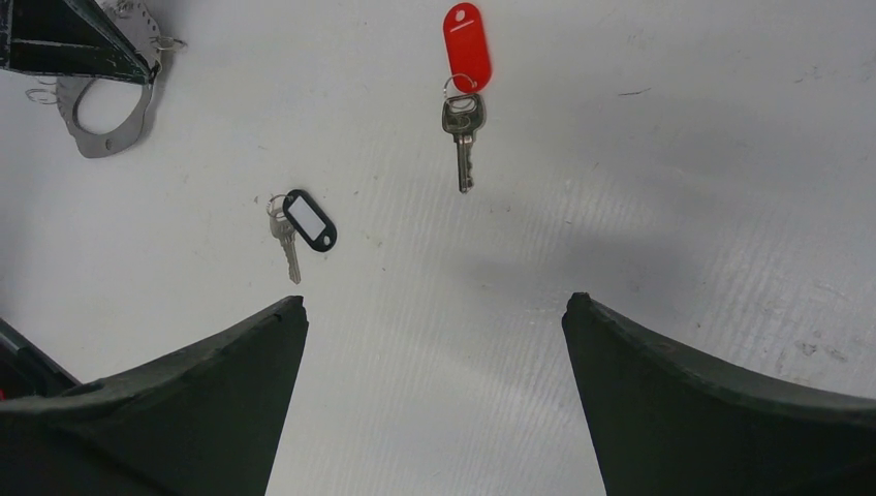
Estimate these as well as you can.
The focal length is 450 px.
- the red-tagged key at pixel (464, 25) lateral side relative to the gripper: right
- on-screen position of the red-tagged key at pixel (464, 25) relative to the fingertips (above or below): above
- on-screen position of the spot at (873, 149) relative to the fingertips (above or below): above
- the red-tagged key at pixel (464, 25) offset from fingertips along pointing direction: 164 millimeters
